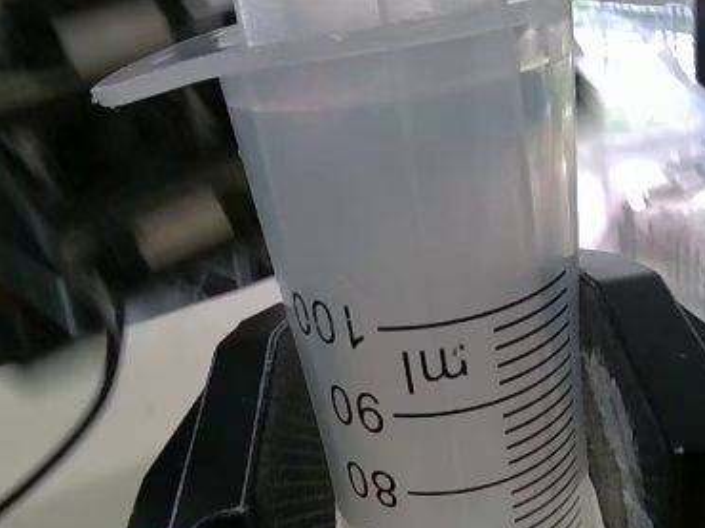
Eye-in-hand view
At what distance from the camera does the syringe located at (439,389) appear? From where the picture was taken, the syringe located at (439,389) is about 0.076 m away.
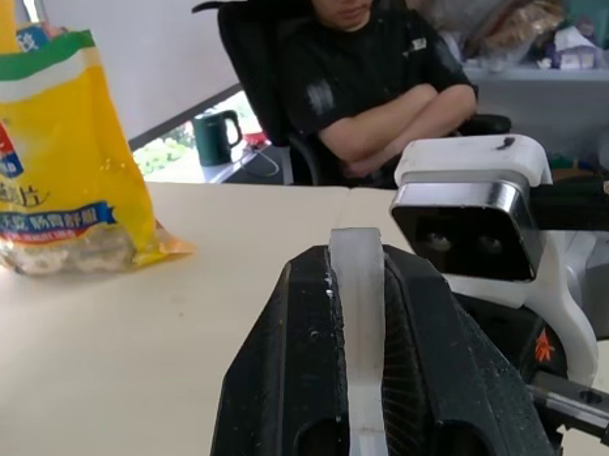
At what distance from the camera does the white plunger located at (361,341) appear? From where the picture was taken, the white plunger located at (361,341) is about 0.088 m away.
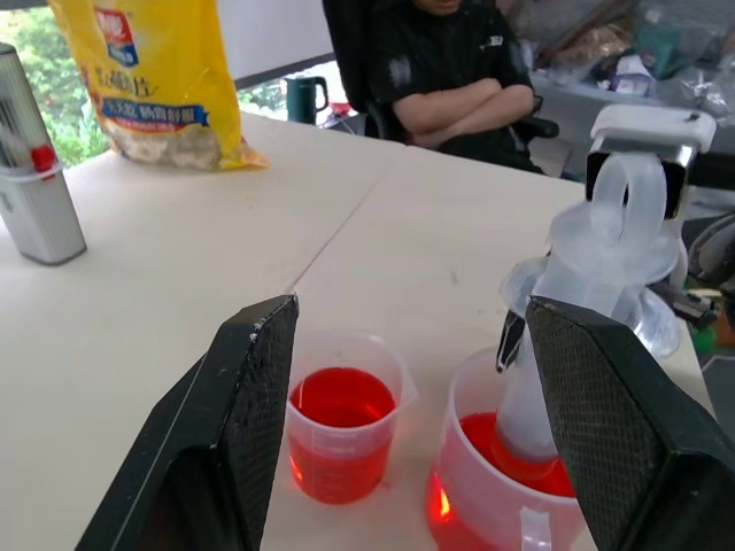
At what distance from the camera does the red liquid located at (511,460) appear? From where the picture was taken, the red liquid located at (511,460) is about 0.255 m away.
